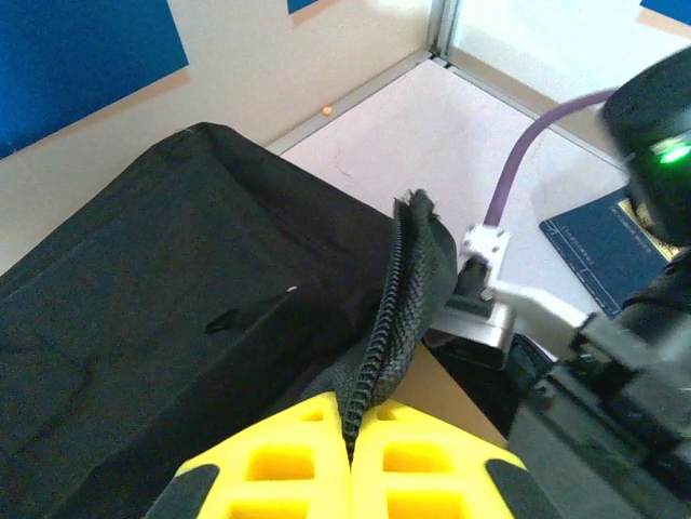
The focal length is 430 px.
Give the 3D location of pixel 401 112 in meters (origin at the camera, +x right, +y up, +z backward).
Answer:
(0.072, 0.189, -0.557)

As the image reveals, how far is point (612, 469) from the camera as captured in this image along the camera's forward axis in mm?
146

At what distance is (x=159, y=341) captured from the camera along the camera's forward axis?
12.81 inches

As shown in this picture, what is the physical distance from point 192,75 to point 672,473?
0.448 meters

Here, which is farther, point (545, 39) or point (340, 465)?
point (545, 39)

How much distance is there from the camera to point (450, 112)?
21.94 inches

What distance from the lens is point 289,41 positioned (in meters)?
0.470

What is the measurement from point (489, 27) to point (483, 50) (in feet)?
0.113

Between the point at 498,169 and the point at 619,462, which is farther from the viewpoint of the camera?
the point at 498,169

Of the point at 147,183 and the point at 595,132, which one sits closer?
the point at 147,183

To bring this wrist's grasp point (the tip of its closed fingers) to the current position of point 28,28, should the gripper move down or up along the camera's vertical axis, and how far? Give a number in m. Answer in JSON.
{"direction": "up", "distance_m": 0.197}

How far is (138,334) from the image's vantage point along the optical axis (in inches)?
12.91

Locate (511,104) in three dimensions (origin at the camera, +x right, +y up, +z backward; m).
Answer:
(0.227, 0.210, -0.582)

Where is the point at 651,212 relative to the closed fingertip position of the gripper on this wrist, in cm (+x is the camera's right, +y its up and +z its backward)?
(11.9, 5.2, -7.3)

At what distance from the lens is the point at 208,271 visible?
353 mm

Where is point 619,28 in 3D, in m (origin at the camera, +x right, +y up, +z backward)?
(0.318, 0.266, -0.490)

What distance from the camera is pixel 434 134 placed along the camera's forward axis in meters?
0.537

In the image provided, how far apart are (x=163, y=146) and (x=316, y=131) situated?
0.197 meters

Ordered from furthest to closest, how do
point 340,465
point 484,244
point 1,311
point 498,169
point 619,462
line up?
point 498,169 → point 1,311 → point 484,244 → point 619,462 → point 340,465

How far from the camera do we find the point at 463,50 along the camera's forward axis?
0.652m

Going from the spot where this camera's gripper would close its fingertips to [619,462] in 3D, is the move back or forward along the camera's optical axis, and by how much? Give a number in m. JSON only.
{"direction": "forward", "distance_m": 0.054}

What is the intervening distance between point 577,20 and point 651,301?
483mm

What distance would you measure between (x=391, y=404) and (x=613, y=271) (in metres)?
0.427

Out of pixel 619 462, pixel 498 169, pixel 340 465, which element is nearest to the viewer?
pixel 340 465

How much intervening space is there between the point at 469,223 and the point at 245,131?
28.1cm

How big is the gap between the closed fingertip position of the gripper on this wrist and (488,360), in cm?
13.0

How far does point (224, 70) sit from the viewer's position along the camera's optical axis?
0.433 meters
